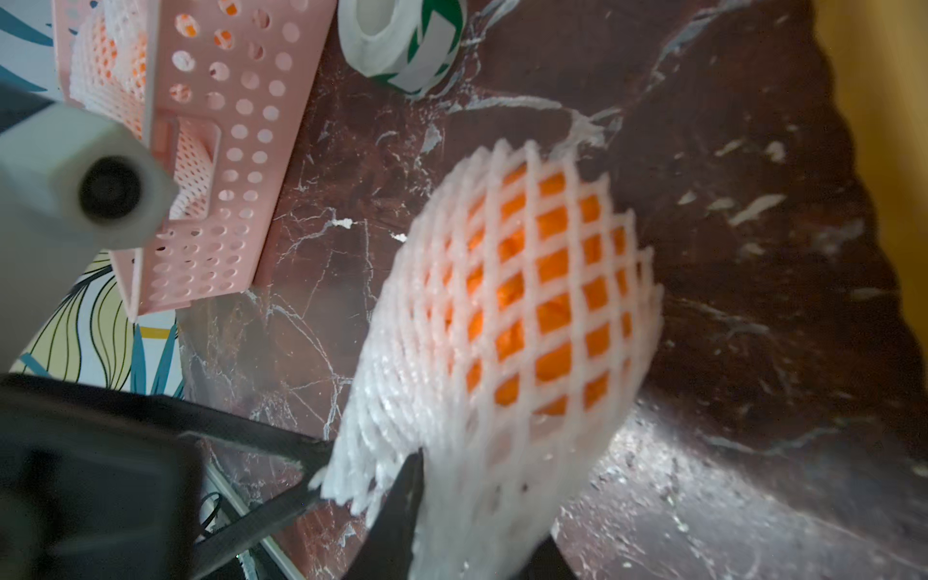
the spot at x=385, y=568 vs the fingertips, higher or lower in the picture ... Lower
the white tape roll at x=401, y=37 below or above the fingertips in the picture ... Above
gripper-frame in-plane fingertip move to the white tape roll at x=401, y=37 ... Left: 2.3cm / up: 11.2cm
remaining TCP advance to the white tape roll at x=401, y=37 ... 9.3cm
